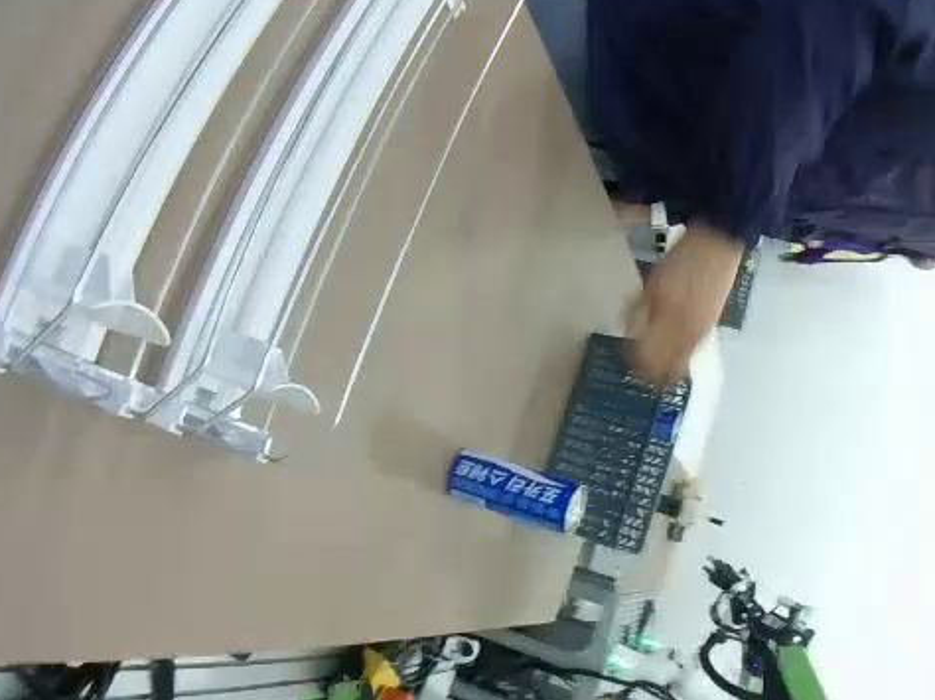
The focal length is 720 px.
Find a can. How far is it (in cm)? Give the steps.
Location: (515, 491)
Opposite edges: (449, 473), (582, 511)
Size in the image = sqrt((582 - 449)^2 + (511 - 473)^2) = 138 px
Actual size: about 13.8 cm
Distance = focal length * actual size / size in the image = 720 * 13.8 / 138 = 72.0 cm
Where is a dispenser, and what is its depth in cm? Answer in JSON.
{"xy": [261, 210], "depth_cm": 37.2}
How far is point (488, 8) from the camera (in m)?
0.514
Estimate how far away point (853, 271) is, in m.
4.528
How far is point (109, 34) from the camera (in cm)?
24.4
